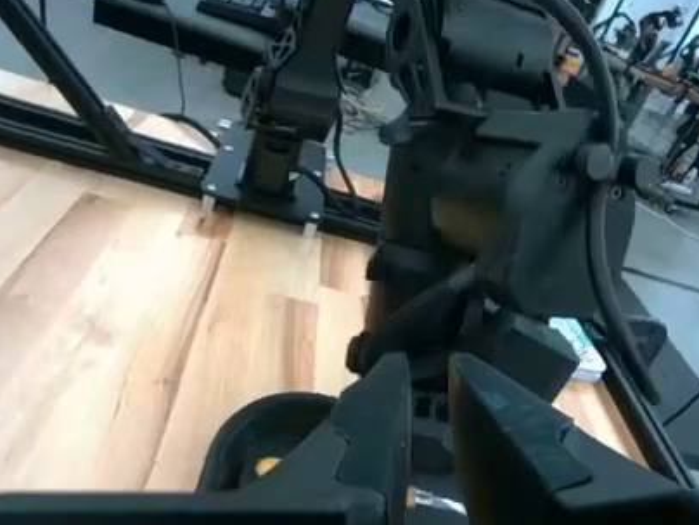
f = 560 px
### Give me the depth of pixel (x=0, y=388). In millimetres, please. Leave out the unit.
343

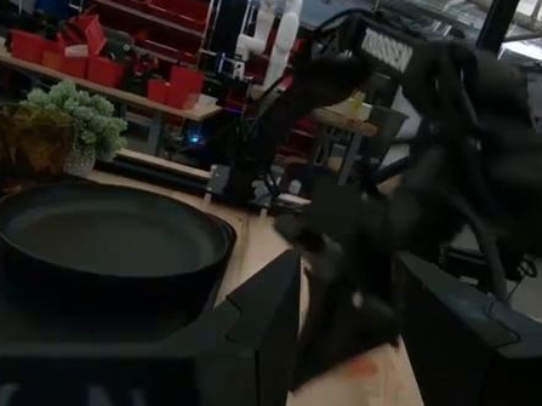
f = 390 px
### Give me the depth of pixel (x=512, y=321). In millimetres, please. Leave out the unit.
63

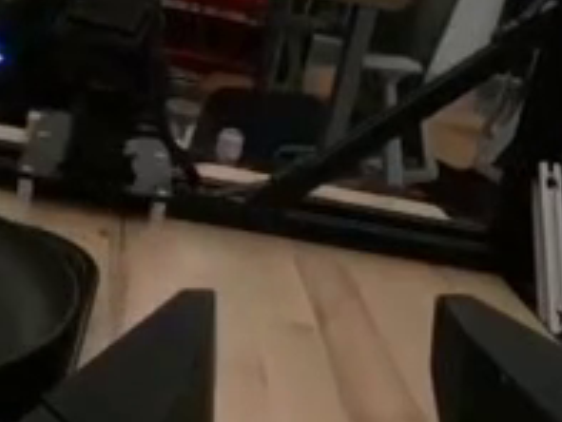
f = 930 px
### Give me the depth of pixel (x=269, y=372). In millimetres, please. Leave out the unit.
543

